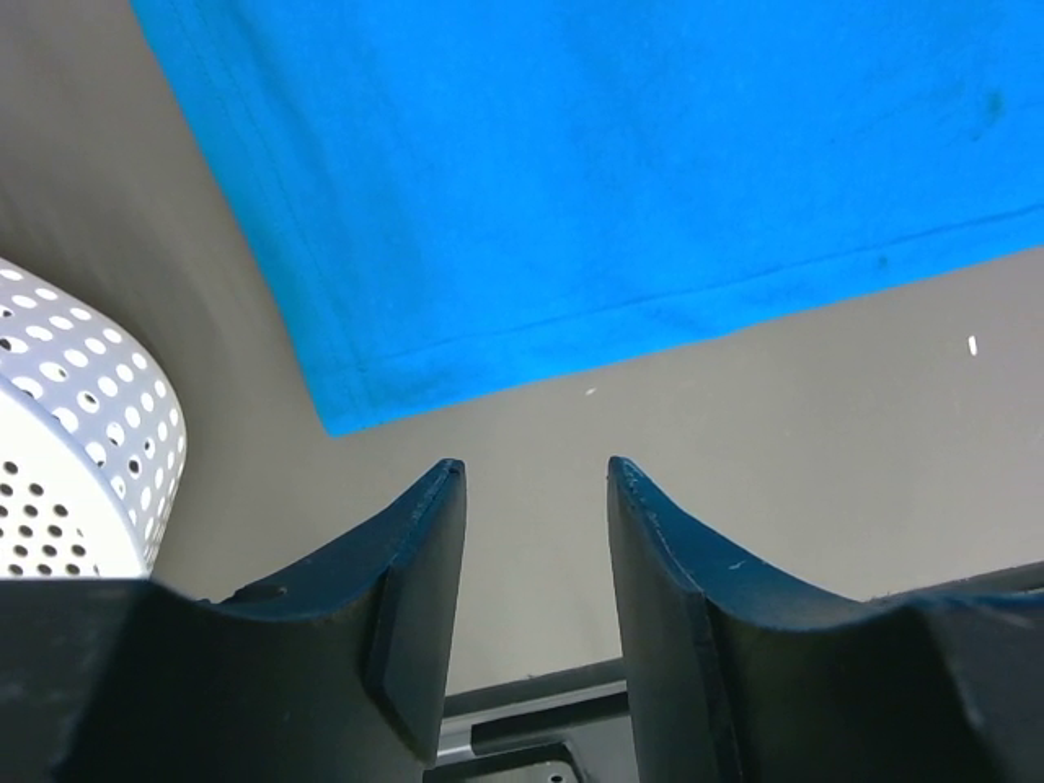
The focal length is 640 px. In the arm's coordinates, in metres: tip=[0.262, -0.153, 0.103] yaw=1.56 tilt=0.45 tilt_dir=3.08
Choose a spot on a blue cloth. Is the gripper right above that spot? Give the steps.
Blue cloth: pixel (486, 196)
Going straight down, the gripper lands at: (531, 346)
Gap right in the picture ~ -0.014 m
Gap up in the picture ~ 0.053 m
Picture right, in the arm's axes = (cos(yaw), sin(yaw)) = (cos(1.56), sin(1.56)) = (0.011, 1.000)
Picture up, in the arm's axes = (-sin(yaw), cos(yaw)) = (-1.000, 0.011)
Move = gap right * picture right + gap up * picture up = -0.014 * (0.011, 1.000) + 0.053 * (-1.000, 0.011) = (-0.053, -0.013) m
New position = tip + move = (0.262, -0.153) + (-0.053, -0.013) = (0.209, -0.166) m
Length of the move = sqrt((-0.053)**2 + (-0.013)**2) = 0.055 m
Lined up (within 0.02 m)? 0.055 >= 0.02, so no
